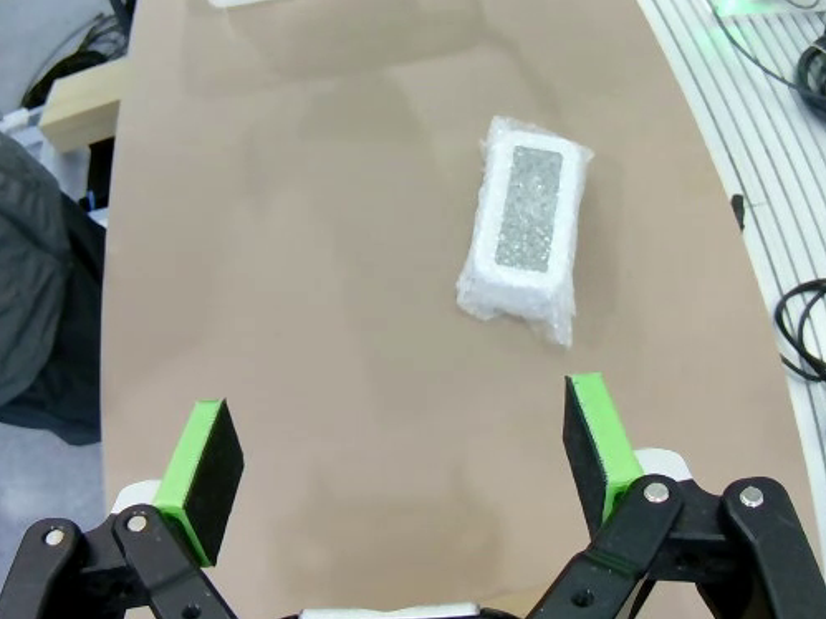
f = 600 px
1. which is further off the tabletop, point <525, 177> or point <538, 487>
point <525, 177>
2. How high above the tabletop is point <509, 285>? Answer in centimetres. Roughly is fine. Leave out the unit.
6
